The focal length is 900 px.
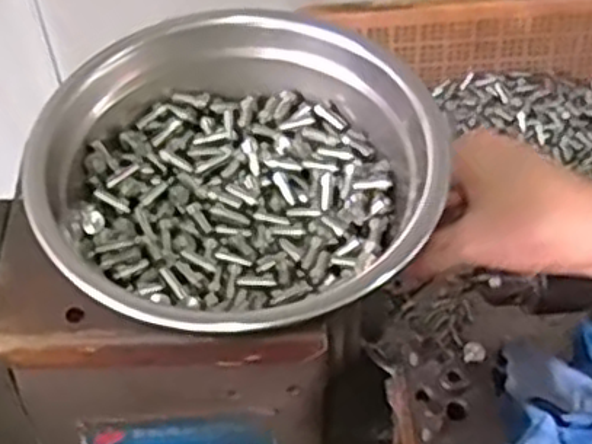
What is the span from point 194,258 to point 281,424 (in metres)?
0.116

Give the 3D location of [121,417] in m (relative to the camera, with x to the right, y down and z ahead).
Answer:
(-0.087, 0.097, 0.443)

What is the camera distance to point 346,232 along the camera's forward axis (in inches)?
15.55

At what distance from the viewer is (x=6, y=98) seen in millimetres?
941

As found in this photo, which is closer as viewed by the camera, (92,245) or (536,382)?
(92,245)

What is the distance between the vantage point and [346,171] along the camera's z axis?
0.411 metres

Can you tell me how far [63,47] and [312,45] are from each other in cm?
49.8

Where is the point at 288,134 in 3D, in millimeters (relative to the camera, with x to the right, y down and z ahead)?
(-4, -42, 429)

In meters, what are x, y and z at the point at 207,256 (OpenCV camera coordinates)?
(-0.039, 0.015, 0.392)

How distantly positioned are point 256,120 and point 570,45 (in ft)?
1.408

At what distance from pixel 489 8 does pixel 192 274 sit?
0.457 metres

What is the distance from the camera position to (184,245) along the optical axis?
396 millimetres

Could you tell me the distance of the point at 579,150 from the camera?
0.727m

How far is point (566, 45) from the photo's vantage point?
2.514 ft

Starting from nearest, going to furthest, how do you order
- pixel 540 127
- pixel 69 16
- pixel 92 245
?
pixel 92 245
pixel 540 127
pixel 69 16

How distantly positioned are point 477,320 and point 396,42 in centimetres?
31.3

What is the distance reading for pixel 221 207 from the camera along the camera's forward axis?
1.331 feet

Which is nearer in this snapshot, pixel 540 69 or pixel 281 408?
pixel 281 408

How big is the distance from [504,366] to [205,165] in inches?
6.89

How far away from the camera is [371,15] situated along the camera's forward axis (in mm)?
732

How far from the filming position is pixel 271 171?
421mm

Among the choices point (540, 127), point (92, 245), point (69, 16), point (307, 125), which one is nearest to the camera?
point (92, 245)

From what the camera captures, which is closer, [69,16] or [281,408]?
[281,408]
